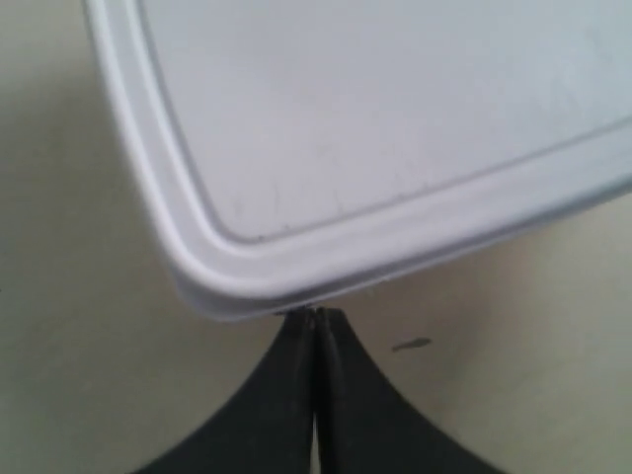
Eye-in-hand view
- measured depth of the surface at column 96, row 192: 0.184 m
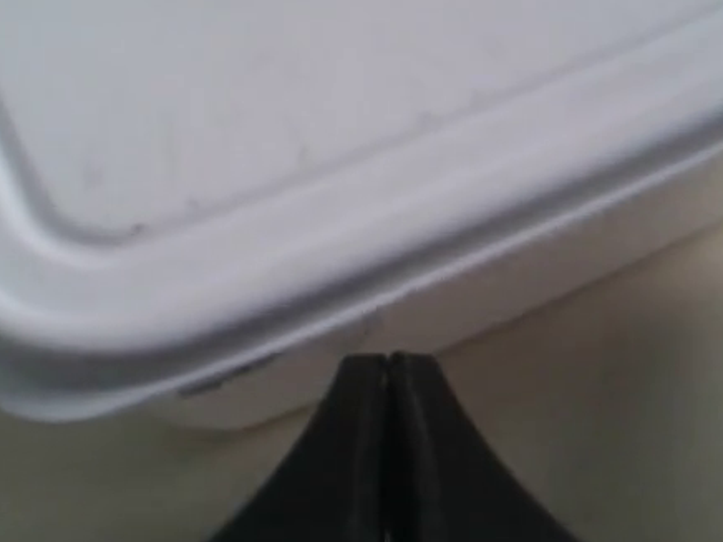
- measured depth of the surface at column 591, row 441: 0.142 m
